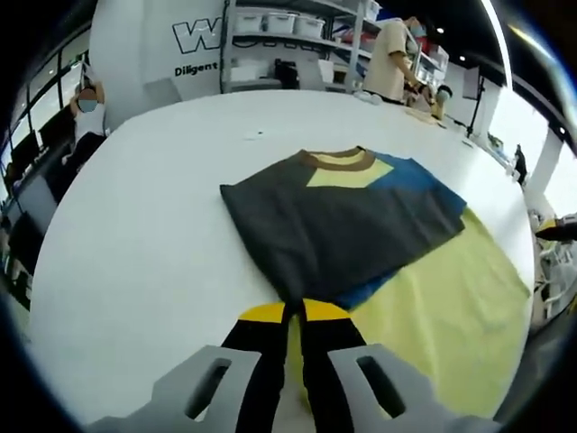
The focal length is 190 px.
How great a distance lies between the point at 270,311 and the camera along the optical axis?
93mm

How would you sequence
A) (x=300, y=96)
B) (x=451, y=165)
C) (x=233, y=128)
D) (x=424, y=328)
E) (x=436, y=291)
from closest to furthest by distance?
(x=424, y=328), (x=436, y=291), (x=233, y=128), (x=451, y=165), (x=300, y=96)

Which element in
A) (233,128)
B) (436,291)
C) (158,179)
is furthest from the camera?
(233,128)

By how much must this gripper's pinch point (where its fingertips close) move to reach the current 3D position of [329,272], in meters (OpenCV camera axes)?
(0.029, -0.009, 0.010)

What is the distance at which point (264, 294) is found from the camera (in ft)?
0.41

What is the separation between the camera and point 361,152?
301 mm

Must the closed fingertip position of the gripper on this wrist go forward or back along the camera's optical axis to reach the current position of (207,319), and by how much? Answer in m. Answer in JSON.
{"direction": "back", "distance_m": 0.020}

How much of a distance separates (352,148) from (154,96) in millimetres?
1675

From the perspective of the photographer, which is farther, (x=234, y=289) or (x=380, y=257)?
(x=380, y=257)

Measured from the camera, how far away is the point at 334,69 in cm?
202.1

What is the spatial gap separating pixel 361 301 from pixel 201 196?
0.586 ft

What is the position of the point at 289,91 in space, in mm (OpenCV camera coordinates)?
(-15, -550, 717)

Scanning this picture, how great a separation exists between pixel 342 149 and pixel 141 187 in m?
0.31

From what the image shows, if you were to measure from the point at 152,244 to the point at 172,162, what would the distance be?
14.0 cm

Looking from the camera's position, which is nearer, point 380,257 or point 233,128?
point 380,257

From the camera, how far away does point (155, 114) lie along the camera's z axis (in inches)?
15.34

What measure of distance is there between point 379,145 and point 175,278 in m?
0.43

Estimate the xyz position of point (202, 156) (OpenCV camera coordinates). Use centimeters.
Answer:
(-12.7, -8.4, 23.7)

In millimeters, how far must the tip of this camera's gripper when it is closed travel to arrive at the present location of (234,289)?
39

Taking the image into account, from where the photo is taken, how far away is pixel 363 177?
24.5cm

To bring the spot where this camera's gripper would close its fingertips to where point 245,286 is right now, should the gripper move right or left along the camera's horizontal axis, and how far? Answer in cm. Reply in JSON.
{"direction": "left", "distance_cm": 3.1}

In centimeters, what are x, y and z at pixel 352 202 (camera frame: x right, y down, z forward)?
(6.3, -1.5, 20.0)

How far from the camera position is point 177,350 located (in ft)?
0.27

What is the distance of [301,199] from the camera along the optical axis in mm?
191

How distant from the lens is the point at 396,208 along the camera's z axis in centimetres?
20.5

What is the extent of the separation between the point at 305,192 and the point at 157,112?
1.795 feet

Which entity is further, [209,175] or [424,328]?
[209,175]
